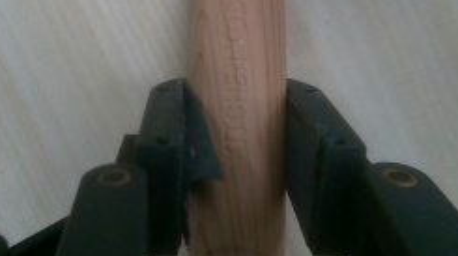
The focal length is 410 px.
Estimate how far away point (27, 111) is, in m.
0.117
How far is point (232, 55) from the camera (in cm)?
8.3
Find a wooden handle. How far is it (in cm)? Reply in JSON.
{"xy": [236, 23], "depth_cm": 8.3}
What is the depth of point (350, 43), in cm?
12.2
